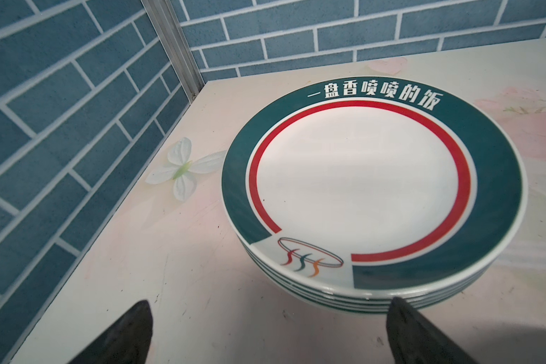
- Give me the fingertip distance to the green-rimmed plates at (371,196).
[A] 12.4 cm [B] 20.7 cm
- A
